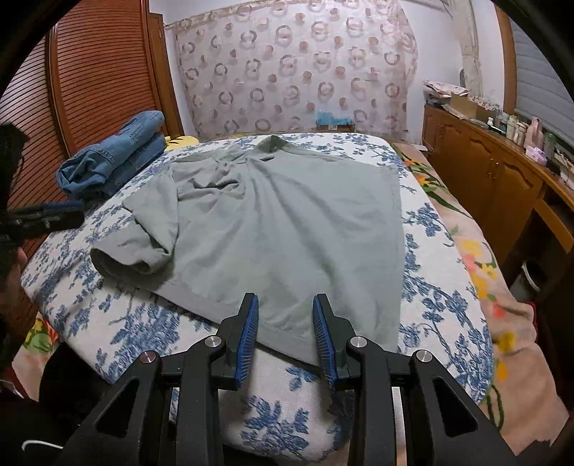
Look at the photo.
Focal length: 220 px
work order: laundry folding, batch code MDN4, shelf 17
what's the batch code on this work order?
the batch code is MDN4.
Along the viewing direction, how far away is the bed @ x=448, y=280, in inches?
about 5.2 inches
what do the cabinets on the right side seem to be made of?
brown wood
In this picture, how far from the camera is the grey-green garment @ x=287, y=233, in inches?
about 7.0 inches
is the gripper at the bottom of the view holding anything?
no, there's nothing held between its fingers.
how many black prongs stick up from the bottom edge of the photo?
there are two of them.
